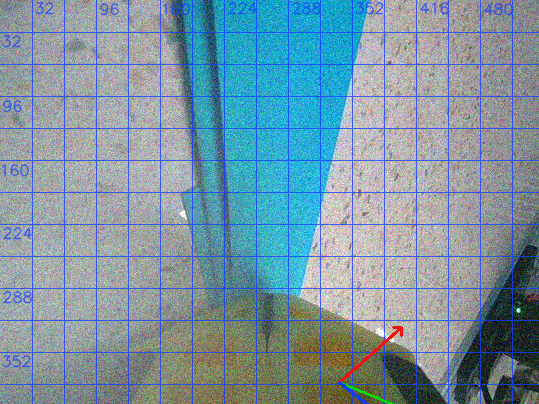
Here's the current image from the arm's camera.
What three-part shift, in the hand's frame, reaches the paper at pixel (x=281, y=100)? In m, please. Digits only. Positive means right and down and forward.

(0.003, -0.053, 0.009)

